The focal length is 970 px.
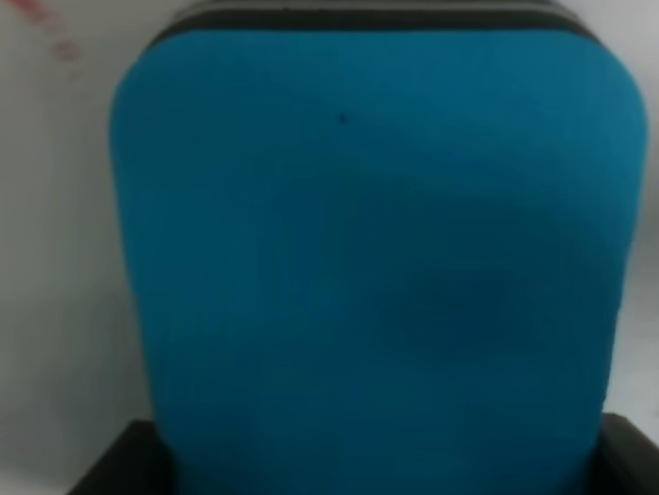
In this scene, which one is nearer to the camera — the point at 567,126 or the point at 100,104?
the point at 567,126

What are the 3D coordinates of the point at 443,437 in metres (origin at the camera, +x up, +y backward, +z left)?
(-0.024, -0.123, -0.015)

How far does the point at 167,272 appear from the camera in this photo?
0.382ft

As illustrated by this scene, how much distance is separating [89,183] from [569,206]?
0.068 meters

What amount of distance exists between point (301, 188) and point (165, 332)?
26mm

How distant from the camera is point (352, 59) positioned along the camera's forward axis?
0.105 meters

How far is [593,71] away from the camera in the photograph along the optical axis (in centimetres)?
10.5

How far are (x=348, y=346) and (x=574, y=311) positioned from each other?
2.8 centimetres

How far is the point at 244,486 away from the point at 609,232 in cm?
5.7

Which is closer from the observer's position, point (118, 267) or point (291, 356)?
point (291, 356)

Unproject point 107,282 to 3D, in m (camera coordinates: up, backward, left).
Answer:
(-0.005, -0.146, 0.033)

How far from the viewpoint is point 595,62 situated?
105 millimetres

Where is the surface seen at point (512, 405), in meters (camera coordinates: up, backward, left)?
(-0.020, -0.121, -0.023)

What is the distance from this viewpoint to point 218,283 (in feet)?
0.382

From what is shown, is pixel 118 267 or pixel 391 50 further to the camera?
pixel 118 267

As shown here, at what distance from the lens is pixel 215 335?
0.120m

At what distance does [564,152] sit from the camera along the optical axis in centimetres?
10.8

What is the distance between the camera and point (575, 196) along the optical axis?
110 mm

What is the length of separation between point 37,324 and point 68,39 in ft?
0.145

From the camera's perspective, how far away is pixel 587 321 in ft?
0.382

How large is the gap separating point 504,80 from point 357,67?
16mm
